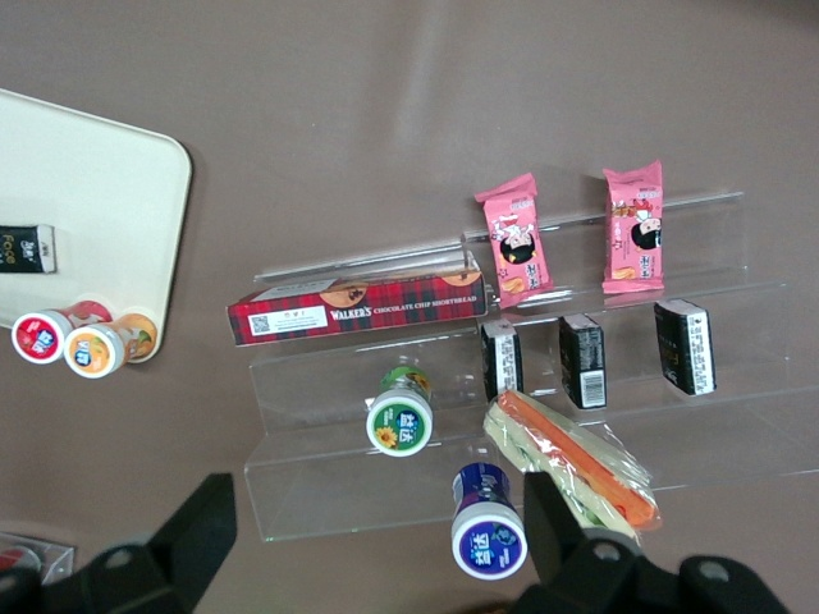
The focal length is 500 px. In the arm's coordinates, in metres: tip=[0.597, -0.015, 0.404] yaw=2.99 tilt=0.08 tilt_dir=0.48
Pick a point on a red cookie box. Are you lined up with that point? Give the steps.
Red cookie box: at (358, 315)
Going straight down, the gripper lands at: (427, 307)
Gap right in the image ≈ -0.063 m
Gap up in the image ≈ -0.007 m
Image right, in the arm's axes = (cos(yaw), sin(yaw)) = (cos(2.99), sin(2.99)) = (-0.989, 0.151)
Image up, in the arm's axes = (-sin(yaw), cos(yaw)) = (-0.151, -0.989)
Move = gap right * image right + gap up * image up = -0.063 * (-0.989, 0.151) + (-0.007) * (-0.151, -0.989) = (0.063, -0.003) m
Goal = tip + move = (0.597, -0.015) + (0.063, -0.003) = (0.660, -0.018) m
Length of the move = sqrt(0.063^2 + (-0.003)^2) = 0.063 m
Lined up (within 0.02 m)? 0.063 >= 0.02, so no
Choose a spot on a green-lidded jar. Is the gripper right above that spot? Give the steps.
Green-lidded jar: at (401, 420)
Going straight down, the gripper lands at: (427, 307)
Gap right in the image ≈ -0.021 m
Gap up in the image ≈ -0.084 m
Image right, in the arm's axes = (cos(yaw), sin(yaw)) = (cos(2.99), sin(2.99)) = (-0.989, 0.151)
Image up, in the arm's axes = (-sin(yaw), cos(yaw)) = (-0.151, -0.989)
Move = gap right * image right + gap up * image up = -0.021 * (-0.989, 0.151) + (-0.084) * (-0.151, -0.989) = (0.033, 0.080) m
Goal = tip + move = (0.597, -0.015) + (0.033, 0.080) = (0.630, 0.065) m
Length of the move = sqrt(0.033^2 + 0.080^2) = 0.087 m
Lined up (within 0.02 m)? 0.087 >= 0.02, so no
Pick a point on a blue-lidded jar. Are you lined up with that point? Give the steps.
Blue-lidded jar: at (486, 537)
Going straight down, the gripper lands at: (427, 307)
Gap right in the image ≈ 0.046 m
Gap up in the image ≈ -0.148 m
Image right, in the arm's axes = (cos(yaw), sin(yaw)) = (cos(2.99), sin(2.99)) = (-0.989, 0.151)
Image up, in the arm's axes = (-sin(yaw), cos(yaw)) = (-0.151, -0.989)
Move = gap right * image right + gap up * image up = 0.046 * (-0.989, 0.151) + (-0.148) * (-0.151, -0.989) = (-0.023, 0.153) m
Goal = tip + move = (0.597, -0.015) + (-0.023, 0.153) = (0.574, 0.138) m
Length of the move = sqrt((-0.023)^2 + 0.153^2) = 0.155 m
Lined up (within 0.02 m)? 0.155 >= 0.02, so no
